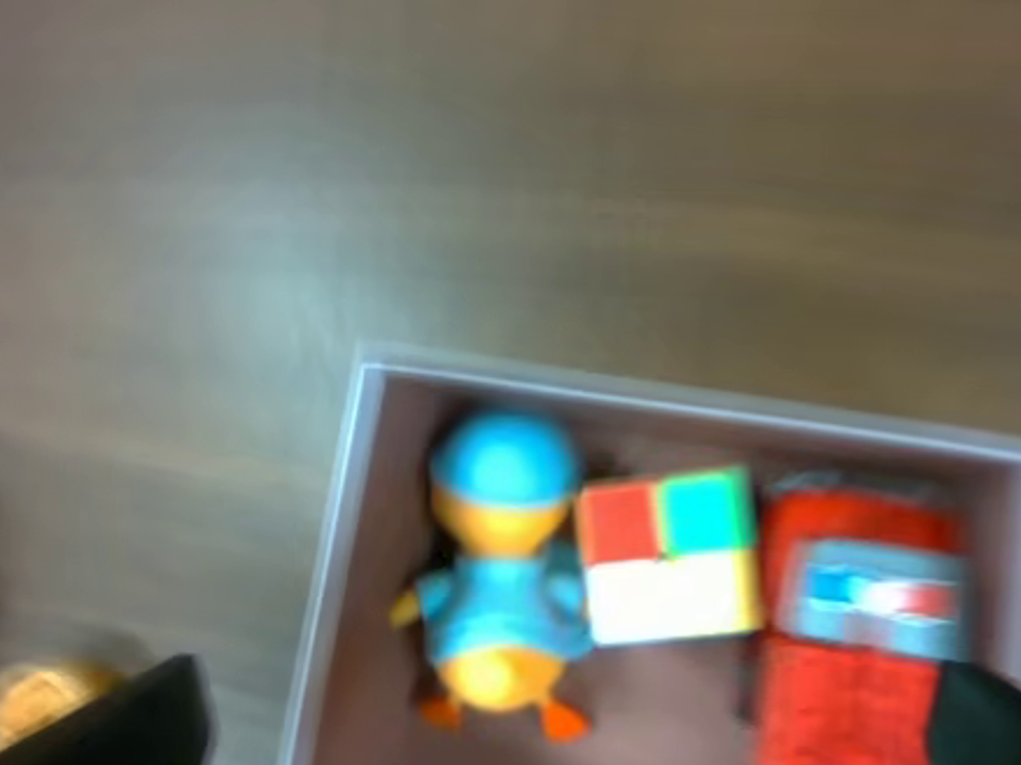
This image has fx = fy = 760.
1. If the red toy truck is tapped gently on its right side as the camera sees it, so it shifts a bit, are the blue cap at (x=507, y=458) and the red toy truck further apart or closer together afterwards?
Closer together
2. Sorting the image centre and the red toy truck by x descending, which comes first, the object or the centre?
The object
